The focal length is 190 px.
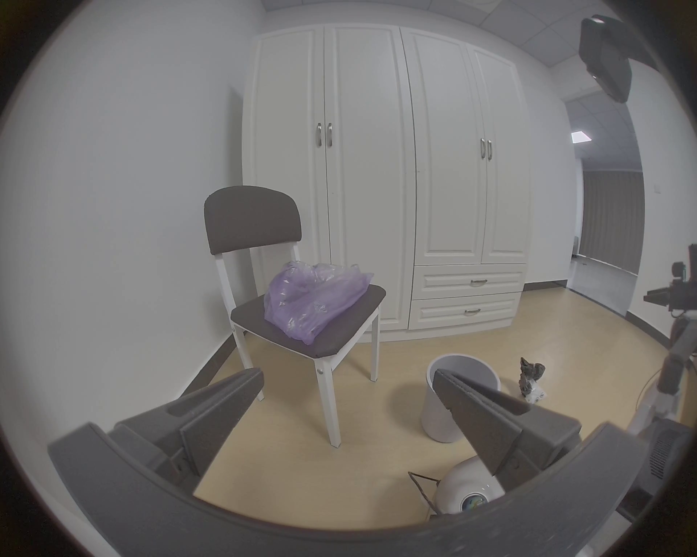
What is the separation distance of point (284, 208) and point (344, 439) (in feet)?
2.808

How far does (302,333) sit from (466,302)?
3.215 ft

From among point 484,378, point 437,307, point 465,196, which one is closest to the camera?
point 484,378

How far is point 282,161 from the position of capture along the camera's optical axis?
28.53 inches

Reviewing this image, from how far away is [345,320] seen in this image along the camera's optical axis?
0.428 meters

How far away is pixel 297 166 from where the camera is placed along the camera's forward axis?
735mm

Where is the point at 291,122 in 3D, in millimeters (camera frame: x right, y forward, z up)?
(-251, 666, 699)

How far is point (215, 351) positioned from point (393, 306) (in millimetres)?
949

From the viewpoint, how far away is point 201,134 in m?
0.623

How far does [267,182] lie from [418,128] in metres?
0.730

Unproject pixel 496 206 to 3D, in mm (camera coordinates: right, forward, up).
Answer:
(773, 788, 384)

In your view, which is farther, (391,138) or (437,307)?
(437,307)

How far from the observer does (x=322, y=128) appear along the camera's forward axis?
26.77 inches

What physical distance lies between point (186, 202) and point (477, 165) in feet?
4.508

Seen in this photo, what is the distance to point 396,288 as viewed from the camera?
92.0 cm

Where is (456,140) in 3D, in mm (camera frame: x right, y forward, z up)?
(513, 691, 662)

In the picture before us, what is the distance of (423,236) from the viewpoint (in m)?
0.840

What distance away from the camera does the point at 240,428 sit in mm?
518

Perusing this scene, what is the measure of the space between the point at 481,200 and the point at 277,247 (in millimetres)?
1034

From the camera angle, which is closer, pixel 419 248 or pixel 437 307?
pixel 419 248

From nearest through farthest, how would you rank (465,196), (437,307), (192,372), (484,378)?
(484,378) → (192,372) → (465,196) → (437,307)

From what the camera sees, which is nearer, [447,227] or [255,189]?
[255,189]

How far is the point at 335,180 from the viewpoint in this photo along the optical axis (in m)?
0.758
